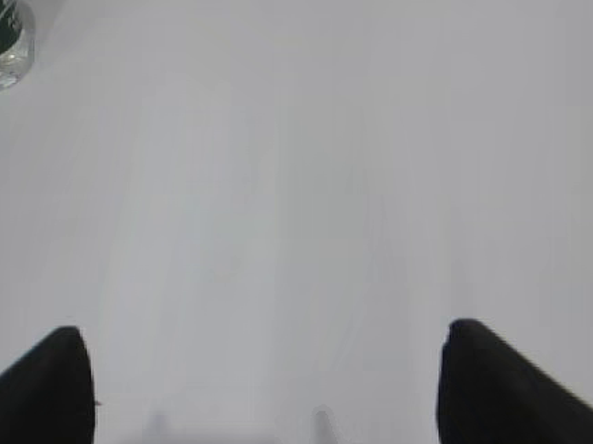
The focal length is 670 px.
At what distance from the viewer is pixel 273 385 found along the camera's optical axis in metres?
0.295

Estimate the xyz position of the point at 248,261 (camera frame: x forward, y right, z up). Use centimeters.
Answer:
(33.9, -2.4, -2.0)

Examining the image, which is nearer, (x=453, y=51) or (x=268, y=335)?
(x=268, y=335)

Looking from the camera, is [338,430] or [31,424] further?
[338,430]

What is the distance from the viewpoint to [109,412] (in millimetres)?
285

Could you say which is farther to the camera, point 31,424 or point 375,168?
point 375,168

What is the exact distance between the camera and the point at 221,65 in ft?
1.459

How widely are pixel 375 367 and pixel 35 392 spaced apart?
8.94 inches

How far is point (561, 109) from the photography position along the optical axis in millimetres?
423

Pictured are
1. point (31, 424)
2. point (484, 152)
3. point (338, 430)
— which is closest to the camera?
point (31, 424)

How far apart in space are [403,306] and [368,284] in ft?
0.065

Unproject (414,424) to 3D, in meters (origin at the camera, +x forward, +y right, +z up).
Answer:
(0.286, 0.050, -0.085)

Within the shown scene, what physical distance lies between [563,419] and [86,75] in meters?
0.403

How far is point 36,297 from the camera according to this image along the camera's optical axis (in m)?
0.320

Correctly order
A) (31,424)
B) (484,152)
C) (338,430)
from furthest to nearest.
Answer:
(484,152) > (338,430) > (31,424)

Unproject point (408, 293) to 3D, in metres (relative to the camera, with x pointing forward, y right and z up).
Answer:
(0.330, 0.055, -0.035)

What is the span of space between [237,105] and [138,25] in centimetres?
11.1

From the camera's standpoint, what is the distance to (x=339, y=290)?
33.0cm

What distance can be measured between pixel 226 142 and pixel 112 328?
0.446ft

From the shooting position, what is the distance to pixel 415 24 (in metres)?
0.482

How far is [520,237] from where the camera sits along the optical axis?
0.355m

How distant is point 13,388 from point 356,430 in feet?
0.693

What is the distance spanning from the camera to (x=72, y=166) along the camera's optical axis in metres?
0.379
